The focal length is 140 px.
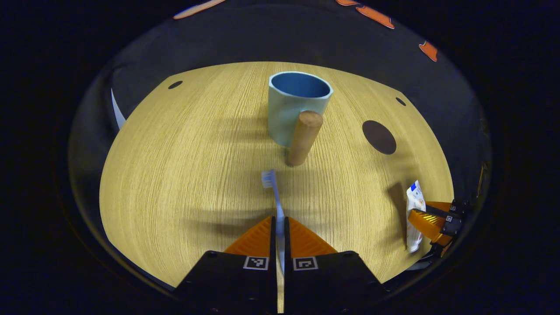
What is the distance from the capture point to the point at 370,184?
19.0cm

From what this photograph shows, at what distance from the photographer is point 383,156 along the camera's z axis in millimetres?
220

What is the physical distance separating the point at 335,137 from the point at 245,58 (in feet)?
1.415

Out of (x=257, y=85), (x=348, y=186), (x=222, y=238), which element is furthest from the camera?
(x=257, y=85)

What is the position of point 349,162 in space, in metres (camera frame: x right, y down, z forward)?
(0.116, 0.003, 0.211)

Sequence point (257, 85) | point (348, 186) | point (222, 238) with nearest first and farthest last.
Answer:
1. point (222, 238)
2. point (348, 186)
3. point (257, 85)

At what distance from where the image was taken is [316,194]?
0.586 feet

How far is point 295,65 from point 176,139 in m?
0.425

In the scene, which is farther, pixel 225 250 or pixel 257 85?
pixel 257 85

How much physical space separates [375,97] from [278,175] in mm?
427

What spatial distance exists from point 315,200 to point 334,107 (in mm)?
229

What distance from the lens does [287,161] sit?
200 mm

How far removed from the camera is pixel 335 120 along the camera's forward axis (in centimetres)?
25.3

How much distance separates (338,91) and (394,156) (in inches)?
9.36

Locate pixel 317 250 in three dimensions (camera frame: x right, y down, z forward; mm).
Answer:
(27, 73, 78)

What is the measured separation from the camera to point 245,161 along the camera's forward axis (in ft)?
0.647

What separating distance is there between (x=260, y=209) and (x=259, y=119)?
173 millimetres

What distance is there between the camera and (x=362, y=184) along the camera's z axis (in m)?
0.190

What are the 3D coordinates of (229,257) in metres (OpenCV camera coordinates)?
(-0.031, 0.068, 0.063)

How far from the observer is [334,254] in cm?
6.5

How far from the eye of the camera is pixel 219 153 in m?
0.201

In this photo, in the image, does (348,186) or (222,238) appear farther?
(348,186)

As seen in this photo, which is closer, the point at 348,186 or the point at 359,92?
the point at 348,186
